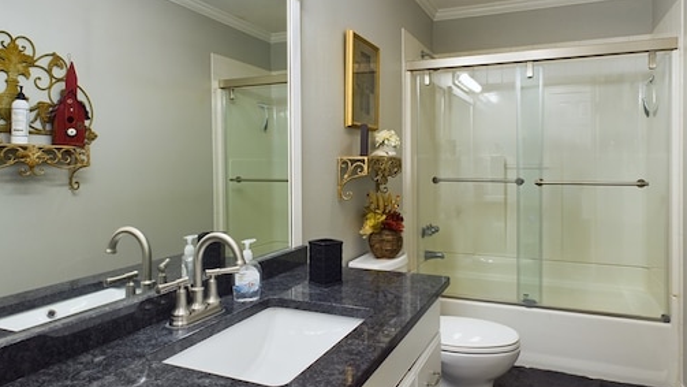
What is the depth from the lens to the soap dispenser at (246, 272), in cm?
134.0
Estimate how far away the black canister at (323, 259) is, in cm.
154.8
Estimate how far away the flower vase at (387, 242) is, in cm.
228.1
